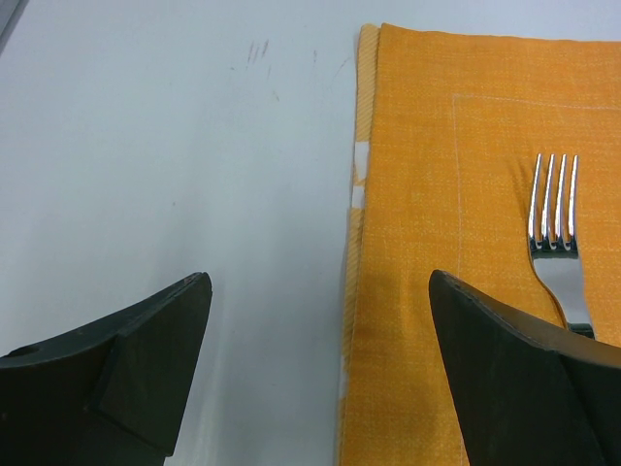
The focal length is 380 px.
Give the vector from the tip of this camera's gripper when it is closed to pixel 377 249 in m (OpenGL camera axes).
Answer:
(0.029, 0.011, -0.033)

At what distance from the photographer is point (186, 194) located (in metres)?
0.199

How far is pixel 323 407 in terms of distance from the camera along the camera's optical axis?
0.159 meters

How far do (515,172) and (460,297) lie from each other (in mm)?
115

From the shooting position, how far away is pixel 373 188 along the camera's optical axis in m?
0.196

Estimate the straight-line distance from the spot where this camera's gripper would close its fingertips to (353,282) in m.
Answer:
0.033

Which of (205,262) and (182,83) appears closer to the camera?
(205,262)

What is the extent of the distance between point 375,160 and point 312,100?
5.5 cm

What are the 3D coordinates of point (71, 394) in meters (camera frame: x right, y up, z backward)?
(-0.044, -0.029, -0.068)

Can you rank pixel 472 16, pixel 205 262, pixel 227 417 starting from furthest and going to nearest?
pixel 472 16 → pixel 205 262 → pixel 227 417

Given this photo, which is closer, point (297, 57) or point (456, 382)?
point (456, 382)

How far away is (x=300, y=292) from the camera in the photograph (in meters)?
0.178

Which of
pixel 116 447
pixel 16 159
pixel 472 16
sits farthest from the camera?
pixel 472 16

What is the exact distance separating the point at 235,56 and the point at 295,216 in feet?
0.386

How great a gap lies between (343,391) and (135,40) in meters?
0.245

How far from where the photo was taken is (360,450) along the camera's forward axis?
0.492ft

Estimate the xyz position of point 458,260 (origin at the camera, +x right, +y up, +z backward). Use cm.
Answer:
(6.8, -1.3, -18.0)

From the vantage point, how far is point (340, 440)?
0.502 ft

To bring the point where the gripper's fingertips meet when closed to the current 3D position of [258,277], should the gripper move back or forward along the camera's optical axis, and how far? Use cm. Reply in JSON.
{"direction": "forward", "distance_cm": 3.2}

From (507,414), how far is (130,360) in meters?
0.089

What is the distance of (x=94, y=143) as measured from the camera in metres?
0.212

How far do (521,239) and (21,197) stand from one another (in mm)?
258

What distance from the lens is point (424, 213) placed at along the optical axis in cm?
19.0

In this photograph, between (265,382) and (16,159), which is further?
(16,159)

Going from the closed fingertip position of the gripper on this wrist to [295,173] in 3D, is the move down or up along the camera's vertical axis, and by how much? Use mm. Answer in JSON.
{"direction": "up", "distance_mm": 51}

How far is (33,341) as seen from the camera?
0.171 meters

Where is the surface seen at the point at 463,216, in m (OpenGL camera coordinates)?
(0.074, 0.008, -0.189)
